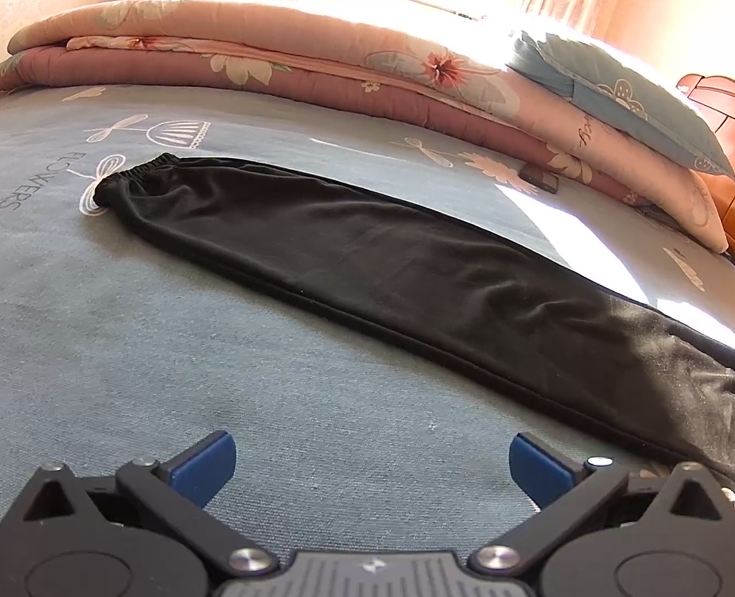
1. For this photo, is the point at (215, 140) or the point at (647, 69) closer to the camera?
the point at (215, 140)
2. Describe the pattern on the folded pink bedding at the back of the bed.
Flowers and leaves
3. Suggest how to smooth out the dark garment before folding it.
Lay it flat and pull gently from both ends
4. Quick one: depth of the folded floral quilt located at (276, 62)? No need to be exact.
about 713mm
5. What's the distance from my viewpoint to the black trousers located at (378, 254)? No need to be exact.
about 334mm
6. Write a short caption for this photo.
A dark garment lies stretched across a sunlit bed in front of a robotic gripper.
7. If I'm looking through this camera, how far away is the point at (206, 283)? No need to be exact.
about 255mm
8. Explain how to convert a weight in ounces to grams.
Multiply the number of ounces by about 28.35 to get grams.
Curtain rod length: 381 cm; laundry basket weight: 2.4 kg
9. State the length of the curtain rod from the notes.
381 cm
